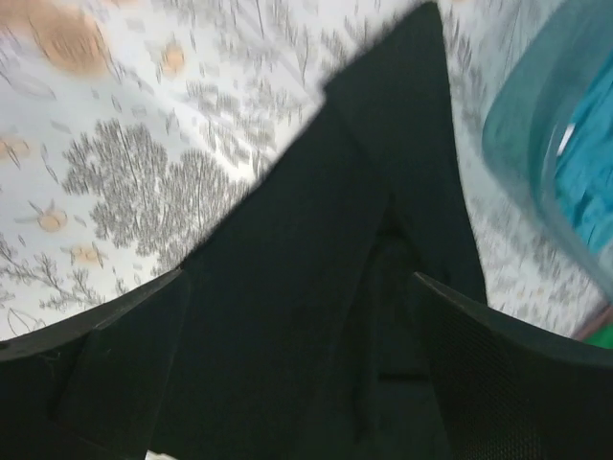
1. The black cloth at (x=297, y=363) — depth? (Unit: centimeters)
33.4
